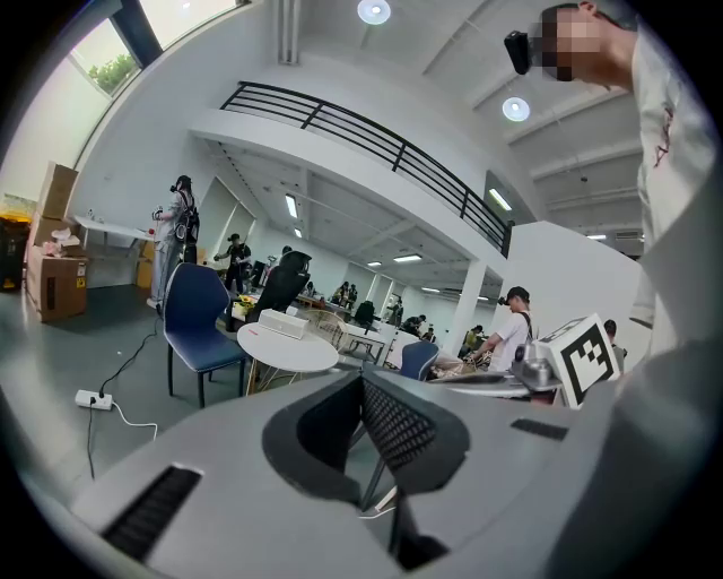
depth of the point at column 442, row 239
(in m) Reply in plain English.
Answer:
About 2.72 meters.
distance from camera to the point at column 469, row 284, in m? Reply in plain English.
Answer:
2.91 meters, roughly.
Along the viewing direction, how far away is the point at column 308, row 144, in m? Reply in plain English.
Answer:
It's roughly 1.81 meters from the lens.
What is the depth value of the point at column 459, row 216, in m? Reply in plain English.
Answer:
It's 2.81 meters away.
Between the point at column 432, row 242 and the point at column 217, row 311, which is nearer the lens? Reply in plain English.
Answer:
The point at column 217, row 311, by the look of it.
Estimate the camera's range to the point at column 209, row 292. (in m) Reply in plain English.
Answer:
Roughly 0.89 meters from the viewpoint.
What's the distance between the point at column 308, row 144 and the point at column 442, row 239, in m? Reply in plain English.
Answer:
Close to 2.52 meters.
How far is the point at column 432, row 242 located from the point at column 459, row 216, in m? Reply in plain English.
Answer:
Roughly 0.87 meters in a straight line.
